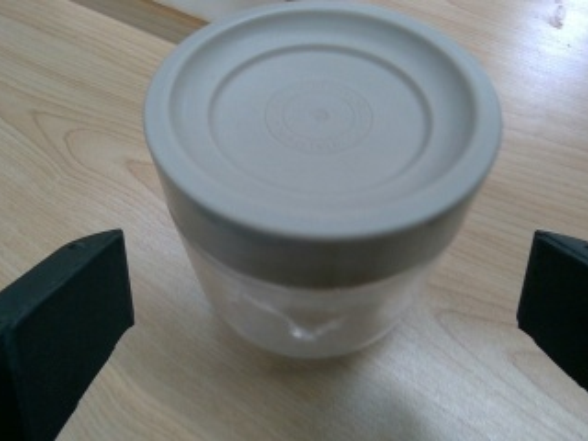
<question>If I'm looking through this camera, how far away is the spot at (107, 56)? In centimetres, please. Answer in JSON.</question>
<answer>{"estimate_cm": 24.5}</answer>
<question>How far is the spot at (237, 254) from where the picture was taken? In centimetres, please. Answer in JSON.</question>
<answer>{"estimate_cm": 7.8}</answer>
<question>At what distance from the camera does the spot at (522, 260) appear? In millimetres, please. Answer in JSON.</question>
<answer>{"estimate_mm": 165}</answer>
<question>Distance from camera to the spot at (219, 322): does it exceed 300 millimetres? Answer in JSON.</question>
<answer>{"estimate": false}</answer>
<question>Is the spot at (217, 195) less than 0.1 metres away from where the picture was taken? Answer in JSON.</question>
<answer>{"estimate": true}</answer>
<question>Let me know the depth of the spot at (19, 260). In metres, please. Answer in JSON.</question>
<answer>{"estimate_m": 0.164}</answer>
